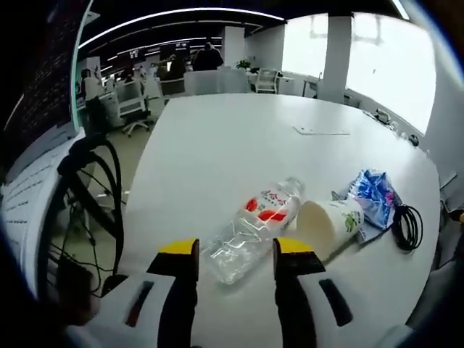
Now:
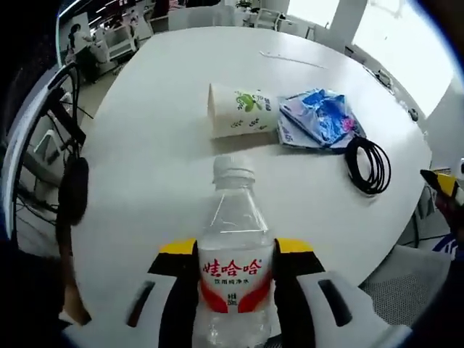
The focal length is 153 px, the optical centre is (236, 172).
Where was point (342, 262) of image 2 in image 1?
out of view
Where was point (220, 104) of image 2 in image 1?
[338, 232]
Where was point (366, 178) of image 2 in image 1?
[407, 239]
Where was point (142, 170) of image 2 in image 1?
[244, 302]
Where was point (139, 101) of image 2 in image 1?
[196, 202]
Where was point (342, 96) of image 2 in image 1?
[384, 174]
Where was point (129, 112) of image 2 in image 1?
[187, 218]
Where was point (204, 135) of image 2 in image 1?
hidden
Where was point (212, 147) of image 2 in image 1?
hidden
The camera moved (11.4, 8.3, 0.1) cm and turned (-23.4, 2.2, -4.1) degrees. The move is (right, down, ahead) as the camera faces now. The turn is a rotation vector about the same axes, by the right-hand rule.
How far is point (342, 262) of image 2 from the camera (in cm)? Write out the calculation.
Match in image 1: out of view, so can't triangulate
Estimated depth ~ 13.6 cm
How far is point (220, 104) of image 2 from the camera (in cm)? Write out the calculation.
Match in image 1: (338, 232)
Lens distortion: too large to triangulate
Estimated depth ~ 14.4 cm
